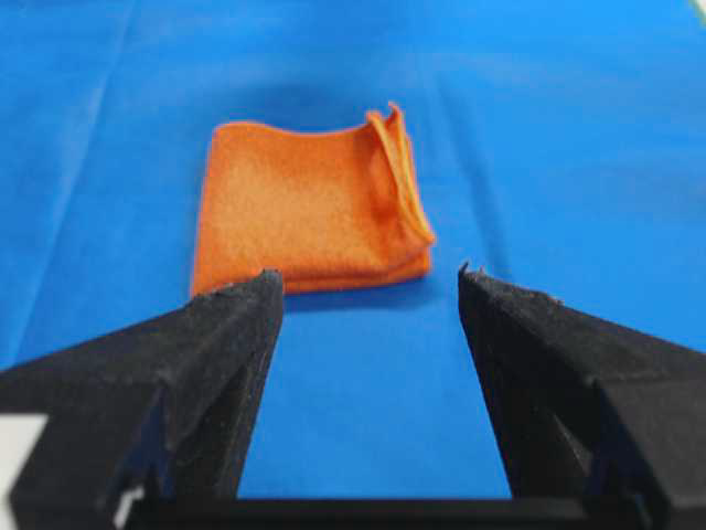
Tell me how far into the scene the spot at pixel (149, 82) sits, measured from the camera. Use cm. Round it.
58
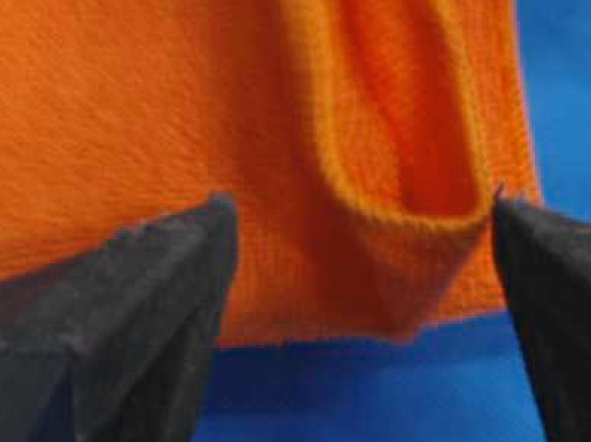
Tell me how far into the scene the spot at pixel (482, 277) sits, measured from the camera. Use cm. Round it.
19
